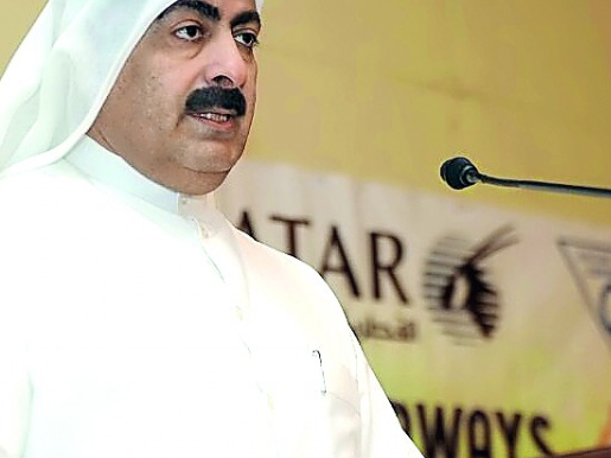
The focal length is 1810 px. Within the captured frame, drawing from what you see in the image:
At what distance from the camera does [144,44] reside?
2469 mm

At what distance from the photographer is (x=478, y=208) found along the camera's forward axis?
4.72 metres

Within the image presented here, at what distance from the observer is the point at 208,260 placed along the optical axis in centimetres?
244

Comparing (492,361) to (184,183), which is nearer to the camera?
(184,183)

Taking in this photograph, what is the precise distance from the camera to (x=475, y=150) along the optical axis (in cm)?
482

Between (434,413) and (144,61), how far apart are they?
2205 mm

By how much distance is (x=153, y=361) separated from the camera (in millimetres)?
2207

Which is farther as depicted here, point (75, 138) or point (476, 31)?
point (476, 31)

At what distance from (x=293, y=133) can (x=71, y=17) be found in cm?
191

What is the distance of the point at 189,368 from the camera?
2215 mm

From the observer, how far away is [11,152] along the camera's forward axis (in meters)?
2.56

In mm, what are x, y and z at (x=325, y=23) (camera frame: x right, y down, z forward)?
(50, -516, 4573)

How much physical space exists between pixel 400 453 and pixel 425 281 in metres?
2.07

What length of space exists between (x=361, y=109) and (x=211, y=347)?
2389 millimetres

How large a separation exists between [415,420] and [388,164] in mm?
664

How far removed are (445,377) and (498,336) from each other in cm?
23

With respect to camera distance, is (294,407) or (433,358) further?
(433,358)

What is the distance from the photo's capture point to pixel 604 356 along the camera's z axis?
4938mm

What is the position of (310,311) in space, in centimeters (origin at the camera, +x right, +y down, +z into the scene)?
(1, 11, 251)

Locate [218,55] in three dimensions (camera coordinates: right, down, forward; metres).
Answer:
(-0.12, -0.23, 2.46)

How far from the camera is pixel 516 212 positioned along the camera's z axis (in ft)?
15.8
